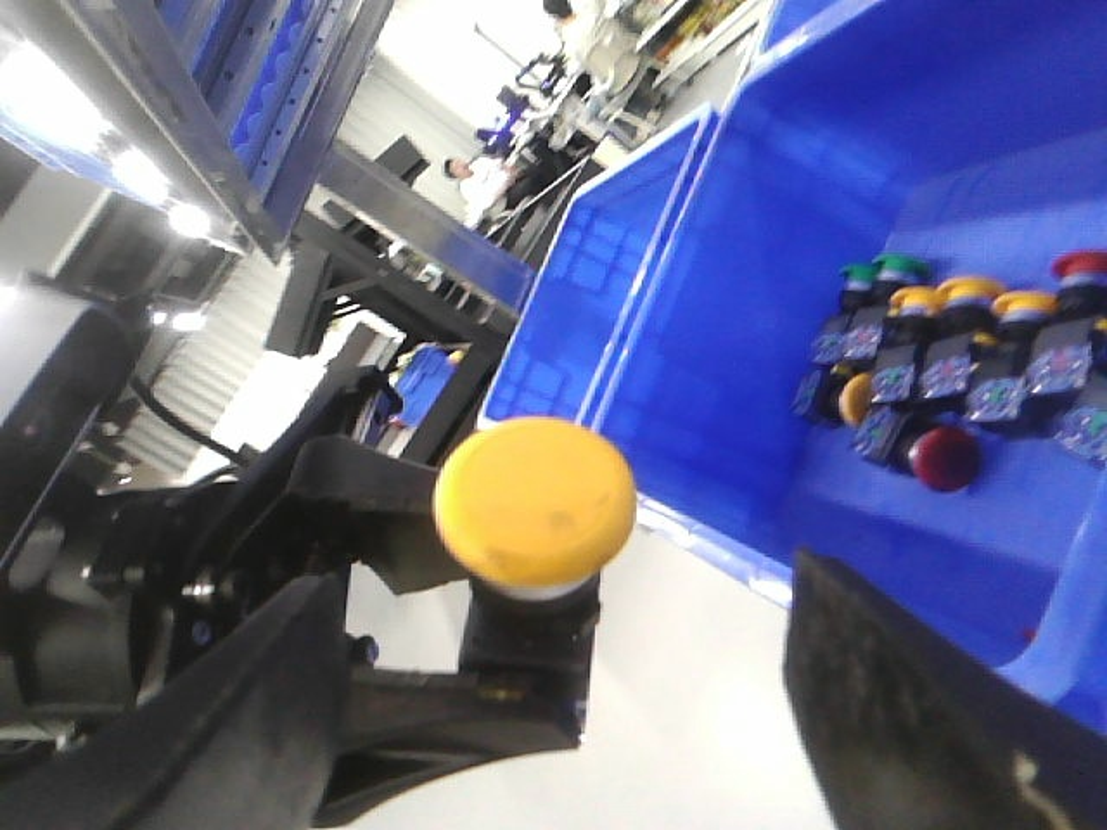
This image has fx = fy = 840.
I'm about to grab the yellow button at (537, 500). How wide is it?
1.5 in
closest to cam between the yellow button at (537, 500) and the crate at (594, 277)?
the yellow button
